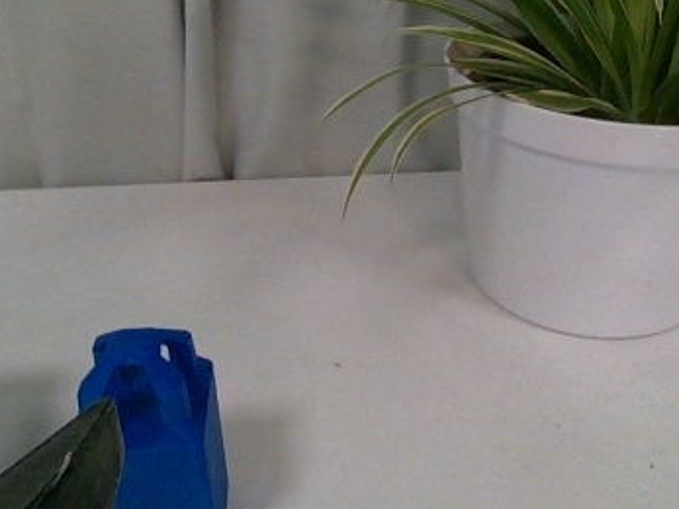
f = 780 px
[INFO] the spot at pixel x=120, y=298 z distance from camera: 0.462 metres
[INFO] closer to camera (the spot at pixel x=317, y=392 vs the spot at pixel x=644, y=486): the spot at pixel x=644, y=486
[INFO] distance from camera to the spot at pixel x=269, y=484: 0.339 metres
[INFO] camera proximity the spot at pixel x=550, y=194 vs the spot at pixel x=304, y=53: the spot at pixel x=550, y=194
[INFO] the spot at pixel x=73, y=298 range from camera: 0.463 metres
[INFO] Distance (the spot at pixel x=73, y=298, the spot at pixel x=644, y=486): 0.325 metres
